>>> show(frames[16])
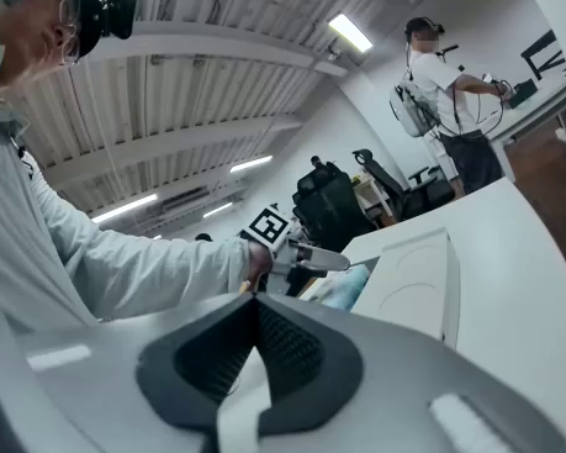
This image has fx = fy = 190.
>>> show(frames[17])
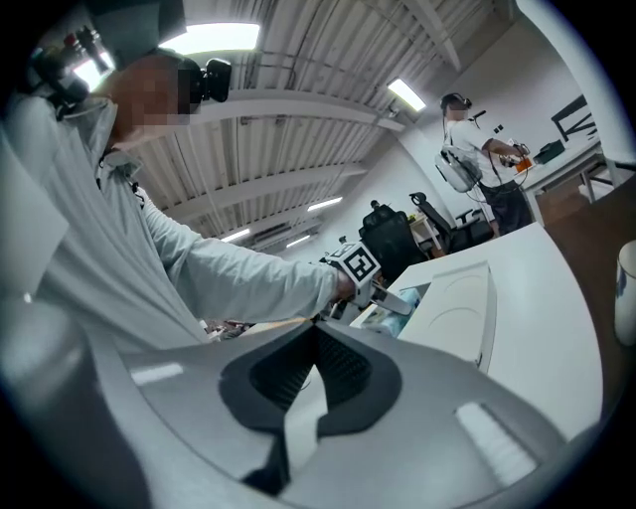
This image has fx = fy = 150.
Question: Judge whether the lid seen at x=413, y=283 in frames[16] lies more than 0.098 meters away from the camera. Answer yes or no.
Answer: Yes.

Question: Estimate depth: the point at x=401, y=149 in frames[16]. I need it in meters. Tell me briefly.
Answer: 3.3 meters.

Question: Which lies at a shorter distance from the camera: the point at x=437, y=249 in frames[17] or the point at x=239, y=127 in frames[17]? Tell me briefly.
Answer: That would be the point at x=239, y=127 in frames[17].

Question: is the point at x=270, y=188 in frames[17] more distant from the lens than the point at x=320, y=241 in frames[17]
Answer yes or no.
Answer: No.

